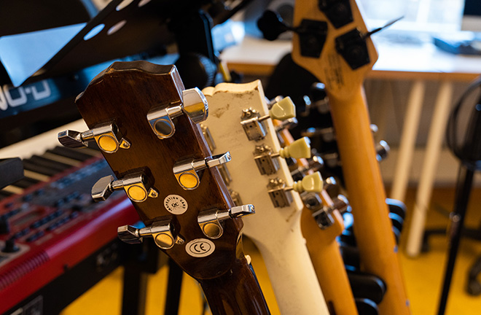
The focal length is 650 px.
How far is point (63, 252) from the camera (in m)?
0.70
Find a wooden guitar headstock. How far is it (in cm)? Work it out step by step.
Location: (161, 163)
Endpoints: (110, 67), (221, 273)
Span in the image = √((221 − 110)² + (273 − 67)²) = 234 px
True span ≈ 19.4 cm
Distance = focal length × true span / span in the image = 650 × 19.4 / 234 = 53.9 cm
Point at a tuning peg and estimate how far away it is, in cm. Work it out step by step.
Location: (95, 134)
Endpoints: (58, 137), (130, 144)
Span in the image = √((130 − 58)² + (144 − 137)²) = 72 px
True span ≈ 5.7 cm
Distance = focal length × true span / span in the image = 650 × 5.7 / 72 = 51.5 cm
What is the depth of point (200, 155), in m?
0.53
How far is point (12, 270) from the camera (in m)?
0.65
